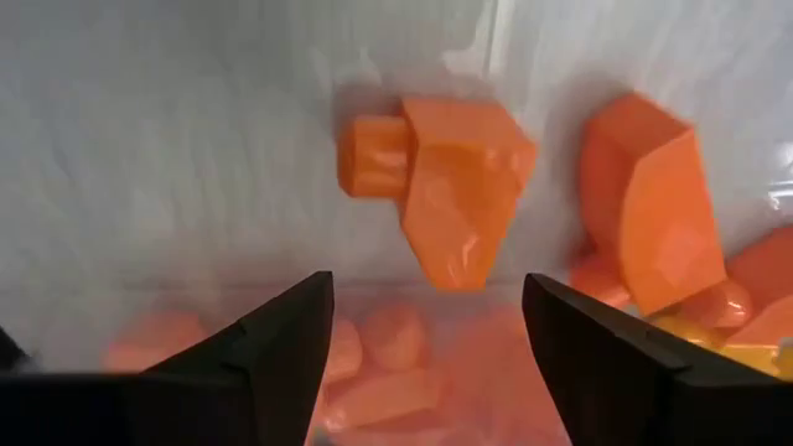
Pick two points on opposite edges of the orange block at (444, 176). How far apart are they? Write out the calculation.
Real size: about 5.1 cm
Edges: (400, 218), (510, 116)
Apparent size = sqrt((510 - 400)^2 + (218 - 116)^2) = 150 px
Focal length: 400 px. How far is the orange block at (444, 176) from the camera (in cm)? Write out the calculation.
Distance = focal length * real size / apparent size = 400 * 5.1 / 150 = 13.6 cm
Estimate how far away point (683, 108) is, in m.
0.16
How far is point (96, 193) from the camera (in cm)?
14.3
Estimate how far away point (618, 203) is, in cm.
14.5
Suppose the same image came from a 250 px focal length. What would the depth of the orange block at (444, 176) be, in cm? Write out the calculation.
Distance = focal length * real size / apparent size = 250 * 5.1 / 150 = 8.5 cm
